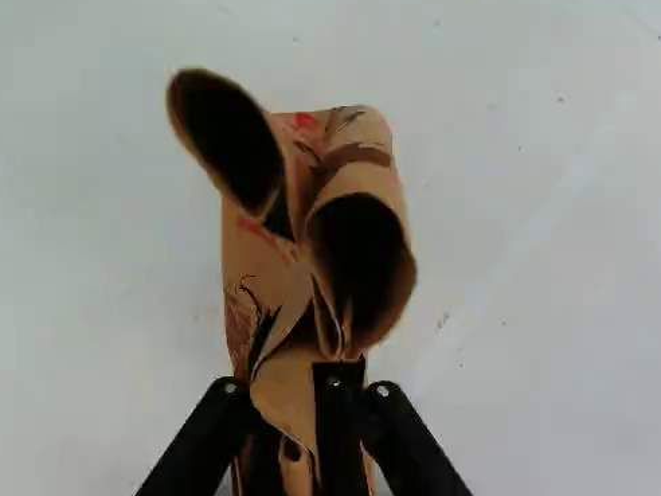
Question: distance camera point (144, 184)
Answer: 24.6 in

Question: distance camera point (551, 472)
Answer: 27.5 in

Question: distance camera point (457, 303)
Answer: 27.0 in

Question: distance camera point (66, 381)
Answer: 23.7 in

